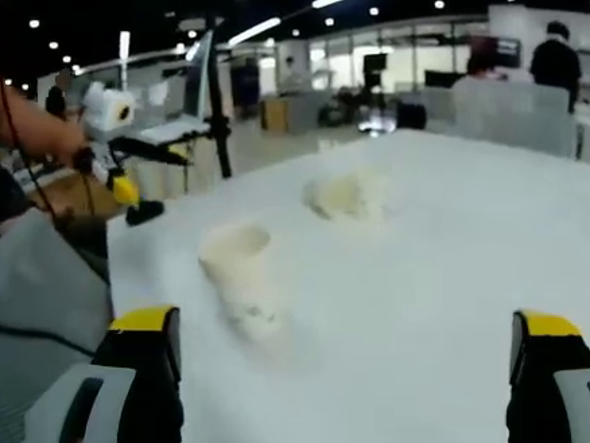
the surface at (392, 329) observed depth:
257 millimetres
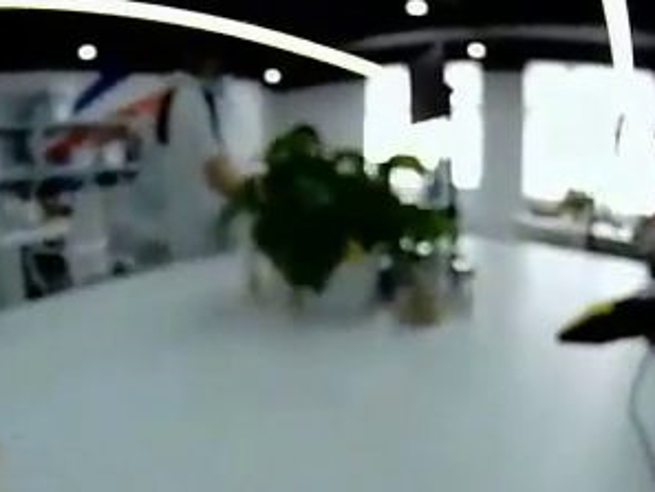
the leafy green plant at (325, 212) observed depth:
698 millimetres
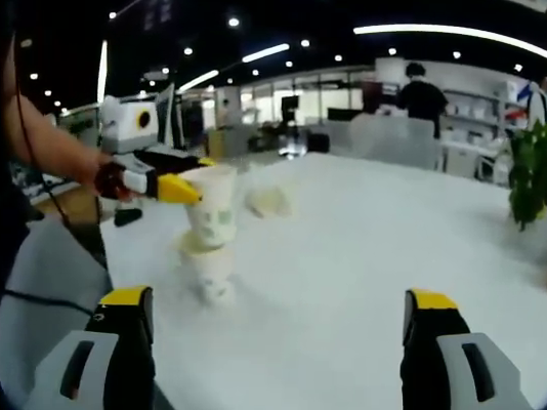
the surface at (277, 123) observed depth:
5371 millimetres
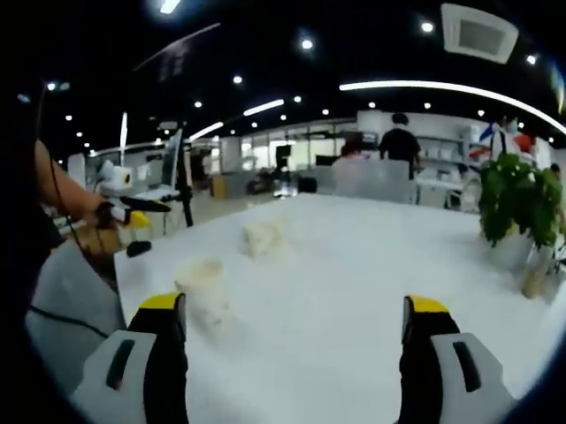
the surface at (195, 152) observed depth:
5129 millimetres
